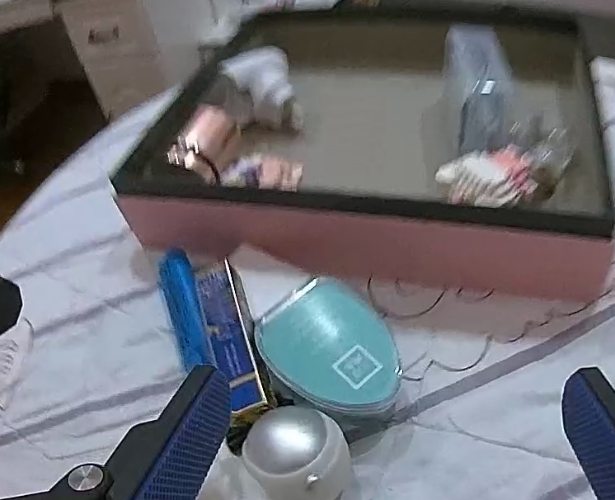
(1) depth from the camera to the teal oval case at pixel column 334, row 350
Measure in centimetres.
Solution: about 21.7 cm
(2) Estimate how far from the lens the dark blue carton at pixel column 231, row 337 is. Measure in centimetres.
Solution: about 22.9 cm
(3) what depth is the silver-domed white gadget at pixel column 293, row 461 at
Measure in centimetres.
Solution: about 18.2 cm
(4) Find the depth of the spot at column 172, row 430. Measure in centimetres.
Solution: about 9.2 cm
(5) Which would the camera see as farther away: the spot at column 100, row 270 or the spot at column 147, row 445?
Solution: the spot at column 100, row 270
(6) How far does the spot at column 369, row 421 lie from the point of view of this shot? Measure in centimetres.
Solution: about 21.4 cm
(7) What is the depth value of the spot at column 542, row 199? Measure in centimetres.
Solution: about 26.8 cm
